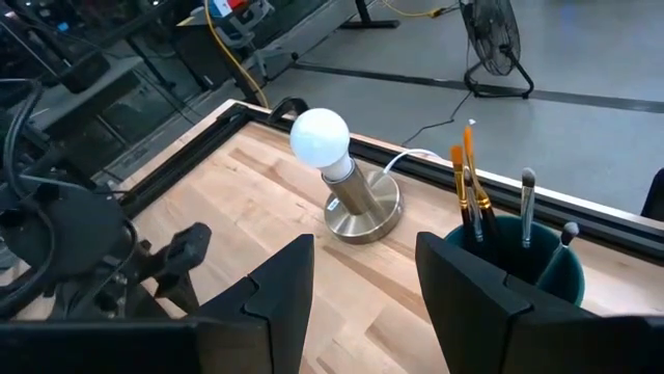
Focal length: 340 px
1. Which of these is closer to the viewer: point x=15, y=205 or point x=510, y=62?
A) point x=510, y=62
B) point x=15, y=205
B
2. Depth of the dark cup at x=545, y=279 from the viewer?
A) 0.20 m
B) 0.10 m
A
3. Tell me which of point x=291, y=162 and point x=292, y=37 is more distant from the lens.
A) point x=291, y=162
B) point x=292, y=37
B
